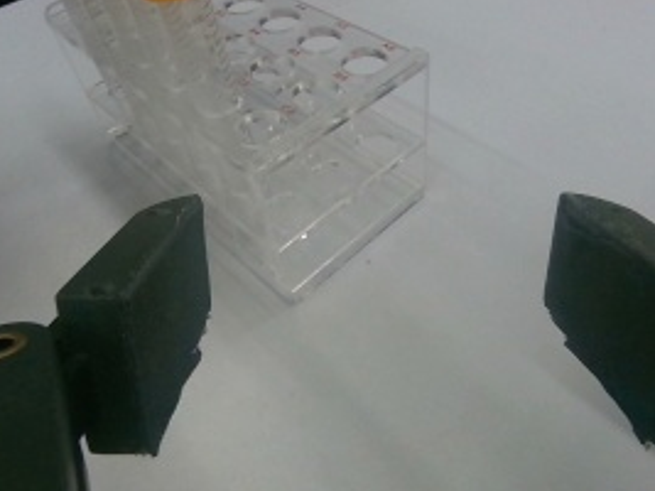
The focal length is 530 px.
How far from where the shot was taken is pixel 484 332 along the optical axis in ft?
0.635

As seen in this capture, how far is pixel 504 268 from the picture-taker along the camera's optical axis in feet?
0.687

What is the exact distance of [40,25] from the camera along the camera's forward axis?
0.374 m

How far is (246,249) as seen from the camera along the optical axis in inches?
8.79

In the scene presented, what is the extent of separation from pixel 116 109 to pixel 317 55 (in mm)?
117

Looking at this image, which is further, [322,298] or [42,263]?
[42,263]

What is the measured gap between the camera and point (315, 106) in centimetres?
17.6

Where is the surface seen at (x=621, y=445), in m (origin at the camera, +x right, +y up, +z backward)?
(0.092, -0.062, -0.164)

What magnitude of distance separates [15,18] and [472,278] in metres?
0.377

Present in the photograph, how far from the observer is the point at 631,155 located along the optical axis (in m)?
0.239

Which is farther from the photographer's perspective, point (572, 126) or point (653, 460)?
point (572, 126)

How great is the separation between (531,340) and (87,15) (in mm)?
211

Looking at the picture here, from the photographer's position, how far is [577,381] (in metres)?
0.178

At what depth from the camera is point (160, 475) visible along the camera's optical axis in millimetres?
175

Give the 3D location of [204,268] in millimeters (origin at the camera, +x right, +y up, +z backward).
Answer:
(-23, -4, -100)

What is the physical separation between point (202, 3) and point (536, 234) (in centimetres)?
15.3

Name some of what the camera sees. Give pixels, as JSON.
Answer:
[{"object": "clear tube rack", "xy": [312, 150]}]

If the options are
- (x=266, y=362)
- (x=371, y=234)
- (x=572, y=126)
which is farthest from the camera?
(x=572, y=126)
